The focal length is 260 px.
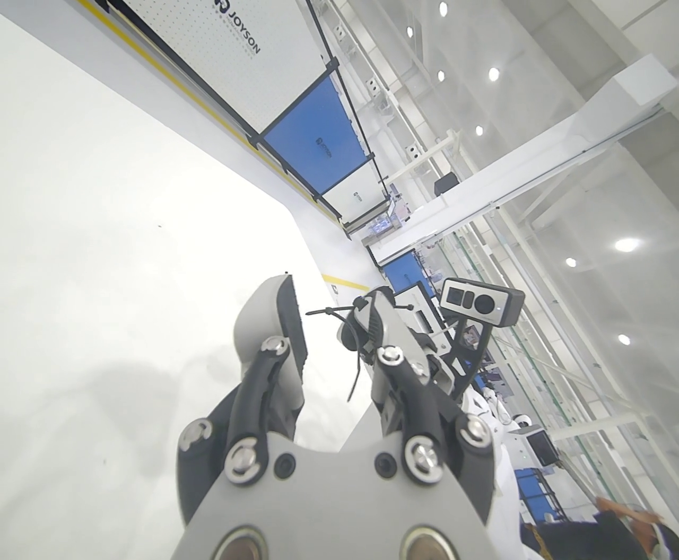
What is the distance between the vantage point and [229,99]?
1824mm

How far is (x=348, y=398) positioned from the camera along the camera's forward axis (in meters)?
0.438

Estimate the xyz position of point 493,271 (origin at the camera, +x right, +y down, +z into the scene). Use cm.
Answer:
(314.9, -48.5, 477.0)

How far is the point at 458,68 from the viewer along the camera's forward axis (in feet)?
12.706

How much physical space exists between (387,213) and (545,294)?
10.235ft

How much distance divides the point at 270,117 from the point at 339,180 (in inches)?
51.26

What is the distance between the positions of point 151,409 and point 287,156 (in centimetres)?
281.2

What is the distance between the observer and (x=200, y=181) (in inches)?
15.26

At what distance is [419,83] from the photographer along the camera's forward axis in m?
4.865

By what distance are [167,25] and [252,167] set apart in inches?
34.55

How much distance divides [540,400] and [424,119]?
19.559 ft

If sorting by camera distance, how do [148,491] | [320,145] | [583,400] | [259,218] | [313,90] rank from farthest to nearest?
[583,400] > [320,145] > [313,90] > [259,218] > [148,491]

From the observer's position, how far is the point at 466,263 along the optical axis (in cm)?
494.4

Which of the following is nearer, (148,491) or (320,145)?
(148,491)

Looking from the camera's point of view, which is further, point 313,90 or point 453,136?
point 453,136

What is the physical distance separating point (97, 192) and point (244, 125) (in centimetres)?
232.6

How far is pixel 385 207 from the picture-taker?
4102mm

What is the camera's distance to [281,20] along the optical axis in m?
1.496

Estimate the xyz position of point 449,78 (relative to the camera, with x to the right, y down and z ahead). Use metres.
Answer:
(2.014, -3.841, 4.177)

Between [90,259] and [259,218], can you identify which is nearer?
[90,259]

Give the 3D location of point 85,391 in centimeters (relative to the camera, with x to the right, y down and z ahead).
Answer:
(-17.5, 6.7, 16.4)

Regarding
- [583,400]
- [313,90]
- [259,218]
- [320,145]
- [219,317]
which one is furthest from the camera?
[583,400]

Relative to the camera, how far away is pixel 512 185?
290.8 centimetres
